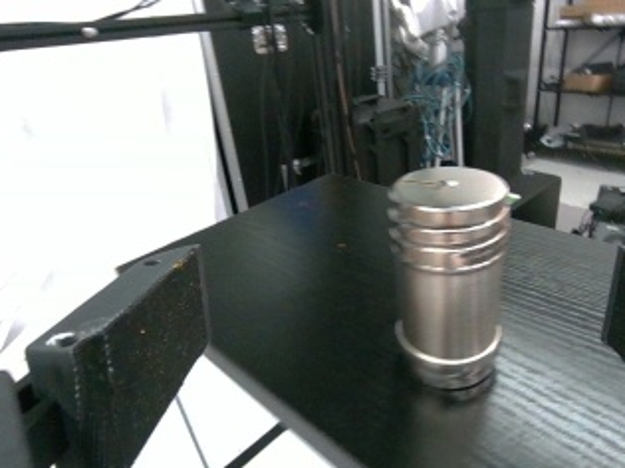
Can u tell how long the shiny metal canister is 8.5cm
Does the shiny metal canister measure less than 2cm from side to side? No
